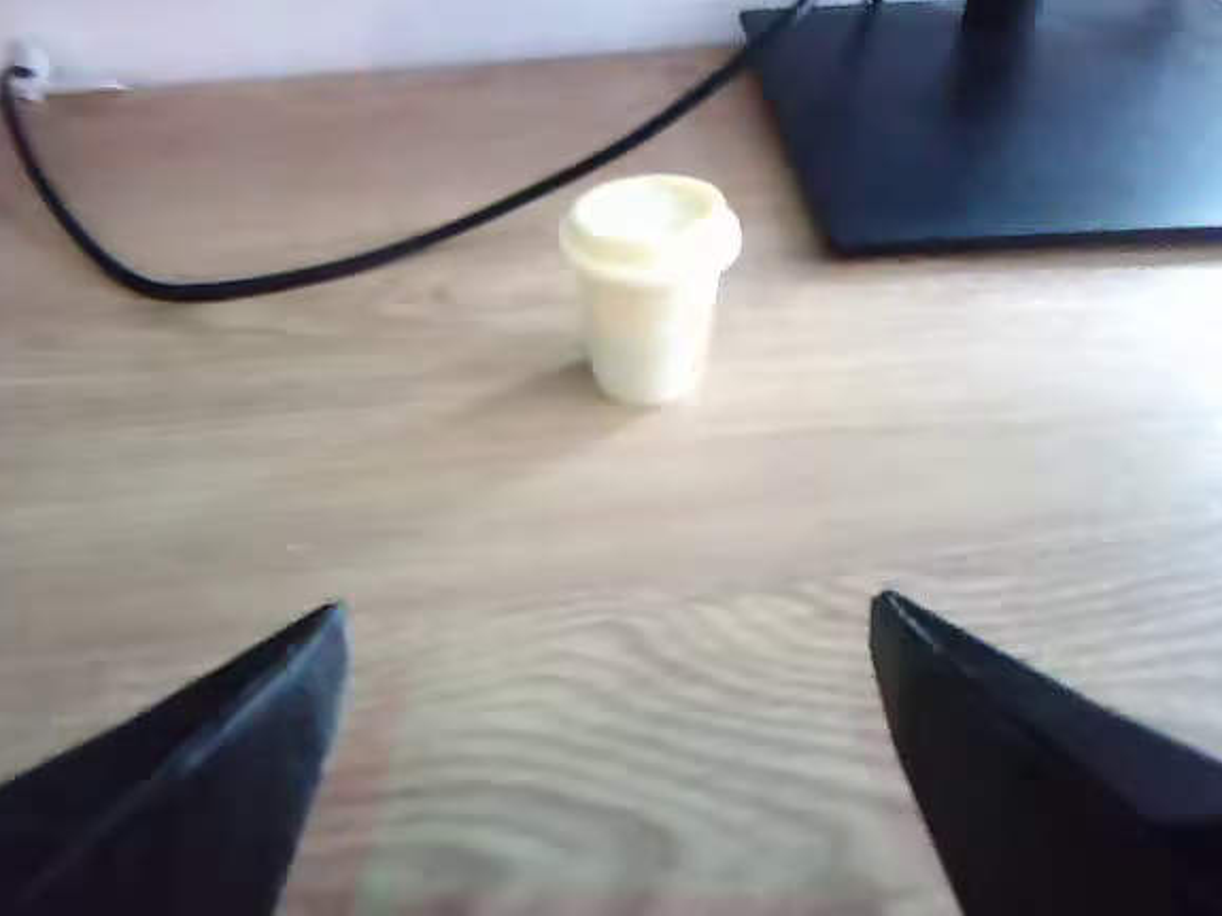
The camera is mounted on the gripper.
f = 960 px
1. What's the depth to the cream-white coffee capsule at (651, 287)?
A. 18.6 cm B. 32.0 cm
A. 18.6 cm
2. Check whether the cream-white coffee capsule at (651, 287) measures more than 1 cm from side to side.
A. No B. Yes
B. Yes
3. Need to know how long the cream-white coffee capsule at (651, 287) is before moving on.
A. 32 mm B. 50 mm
B. 50 mm
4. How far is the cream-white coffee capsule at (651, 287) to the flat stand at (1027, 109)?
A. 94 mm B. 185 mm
B. 185 mm
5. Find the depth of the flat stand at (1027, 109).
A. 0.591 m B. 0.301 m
B. 0.301 m
